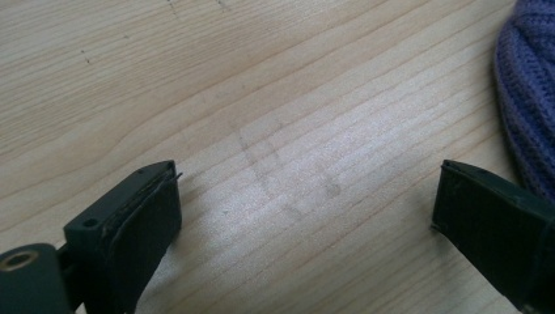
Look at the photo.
Prompt: What's the depth of point x=524, y=155 in this frame?
Response: 9.9 centimetres

Prompt: What's the depth of point x=322, y=41 in this frame?
Response: 12.5 centimetres

Prompt: What's the depth of point x=453, y=79 in this frame?
Response: 11.8 centimetres

Prompt: What's the depth of point x=410, y=24 in this frame?
Response: 12.8 centimetres

Prompt: What's the depth of point x=270, y=261 in this frame?
Response: 9.6 centimetres

Prompt: What's the depth of point x=392, y=285 in this frame?
Response: 9.3 centimetres

Prompt: What depth does the camera see point x=365, y=58 at?
Response: 12.2 centimetres

Prompt: Point x=453, y=79 is how far from point x=365, y=58?
Response: 3.7 centimetres

